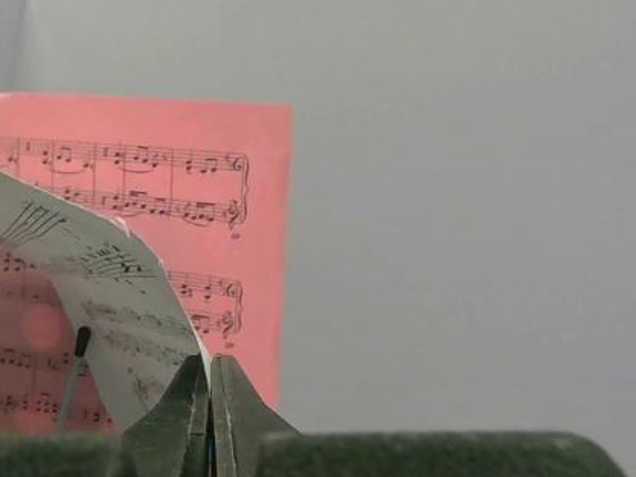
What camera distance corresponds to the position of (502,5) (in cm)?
60.2

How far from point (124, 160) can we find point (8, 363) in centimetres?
11.4

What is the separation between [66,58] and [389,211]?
464mm

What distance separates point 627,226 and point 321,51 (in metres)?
0.317

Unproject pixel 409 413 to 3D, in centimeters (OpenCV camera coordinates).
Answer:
(8.1, 16.2, 64.1)

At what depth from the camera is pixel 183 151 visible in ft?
0.914

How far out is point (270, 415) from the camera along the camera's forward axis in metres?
0.102

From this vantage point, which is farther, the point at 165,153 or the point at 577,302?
the point at 577,302

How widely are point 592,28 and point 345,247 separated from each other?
284mm

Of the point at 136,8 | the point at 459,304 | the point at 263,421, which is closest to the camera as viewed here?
the point at 263,421

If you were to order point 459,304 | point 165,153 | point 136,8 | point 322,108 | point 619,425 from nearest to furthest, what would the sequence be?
1. point 165,153
2. point 619,425
3. point 459,304
4. point 322,108
5. point 136,8

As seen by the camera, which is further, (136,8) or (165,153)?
(136,8)

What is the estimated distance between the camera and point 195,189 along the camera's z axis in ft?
0.910

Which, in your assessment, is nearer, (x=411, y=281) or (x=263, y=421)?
(x=263, y=421)

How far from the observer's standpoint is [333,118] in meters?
0.662

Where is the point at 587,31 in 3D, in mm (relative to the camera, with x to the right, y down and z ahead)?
(221, -173, 576)

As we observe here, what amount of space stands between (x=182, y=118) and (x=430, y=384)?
43.0 centimetres

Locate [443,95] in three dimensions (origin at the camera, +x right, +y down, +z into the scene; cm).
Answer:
(11.2, -13.2, 62.3)

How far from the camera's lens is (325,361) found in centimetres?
67.0

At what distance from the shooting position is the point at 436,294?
2.063 ft

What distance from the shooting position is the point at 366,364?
0.655 metres

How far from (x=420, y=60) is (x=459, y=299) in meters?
0.223

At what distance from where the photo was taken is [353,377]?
2.168ft
